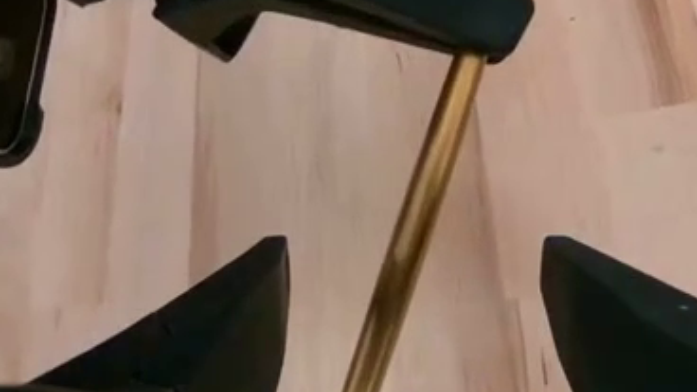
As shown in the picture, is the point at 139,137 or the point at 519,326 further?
the point at 139,137

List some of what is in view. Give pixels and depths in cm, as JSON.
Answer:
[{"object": "thin all-gold utensil", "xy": [432, 169], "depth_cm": 11.4}]

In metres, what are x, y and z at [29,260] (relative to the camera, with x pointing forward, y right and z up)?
(0.323, -0.164, -0.032)

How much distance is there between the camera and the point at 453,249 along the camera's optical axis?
0.246 metres

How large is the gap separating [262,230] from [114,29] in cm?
16.6

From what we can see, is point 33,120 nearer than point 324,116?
Yes

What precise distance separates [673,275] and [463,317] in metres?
0.076

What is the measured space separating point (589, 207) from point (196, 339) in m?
0.196

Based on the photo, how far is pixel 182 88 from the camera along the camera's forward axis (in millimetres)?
322

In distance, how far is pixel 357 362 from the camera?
11.9 cm

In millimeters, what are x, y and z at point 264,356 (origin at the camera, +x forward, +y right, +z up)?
(89, -12, -23)

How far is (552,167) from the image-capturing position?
241 millimetres

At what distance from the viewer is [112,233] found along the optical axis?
0.310 metres

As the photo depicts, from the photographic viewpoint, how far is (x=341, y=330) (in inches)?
9.96

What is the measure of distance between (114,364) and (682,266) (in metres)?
0.207

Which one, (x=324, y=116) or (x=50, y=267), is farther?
(x=50, y=267)

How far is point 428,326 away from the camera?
24.1 cm

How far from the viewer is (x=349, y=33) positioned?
0.294 meters
